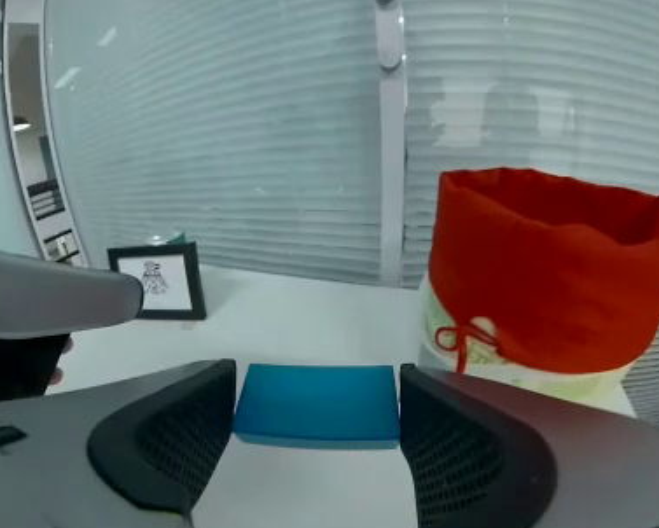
Find the distance between the spot at pixel (374, 158) and the camera. Roughly is fine.
368 mm.
Say which is more distant from the camera: the spot at pixel (434, 189) or the red fabric container @ (556, 275). If it isn't there, say "unknown".
The spot at pixel (434, 189).
For the spot at pixel (200, 326) and the spot at pixel (474, 198), whose distance to the camera is larger?
The spot at pixel (200, 326).
